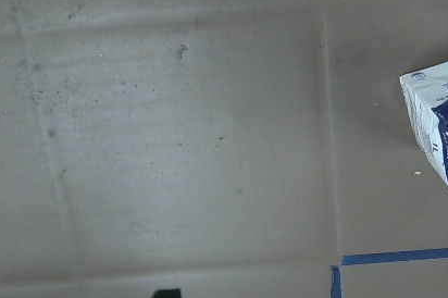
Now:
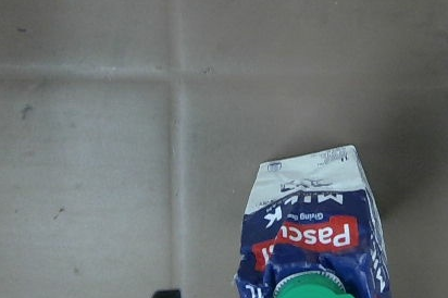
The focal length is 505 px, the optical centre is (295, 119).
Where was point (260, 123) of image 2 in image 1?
[397, 38]
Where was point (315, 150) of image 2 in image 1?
out of view
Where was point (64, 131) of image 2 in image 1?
[219, 65]
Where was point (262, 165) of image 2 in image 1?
[403, 77]
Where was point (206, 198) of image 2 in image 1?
[351, 113]
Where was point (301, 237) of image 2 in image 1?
out of view
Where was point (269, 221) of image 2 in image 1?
out of view
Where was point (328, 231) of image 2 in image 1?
out of view
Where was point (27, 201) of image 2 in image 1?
[190, 134]
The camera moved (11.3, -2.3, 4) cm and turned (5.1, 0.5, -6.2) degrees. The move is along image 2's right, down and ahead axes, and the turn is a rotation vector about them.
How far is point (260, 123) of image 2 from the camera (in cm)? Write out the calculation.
Same point in image 1: (397, 38)
Lens distortion: small
Without the rotation = (397, 38) rotated by (-5.1, -0.5, 6.2) degrees = (397, 95)
Parallax in x = 397 - 260 = 137 px
Pixels from centre = 397 - 295 = 102 px
Depth = (focal length * move right - pixels from centre * move ahead) / parallax = (505 * 11.3 - 102 * 4) / 137 = (5706.5 - 408) / 137 = 5298.5 / 137 = 38.7 cm
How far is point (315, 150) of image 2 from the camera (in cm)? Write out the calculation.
Same point in image 1: out of view, so can't triangulate
Depth ≈ 38.8 cm
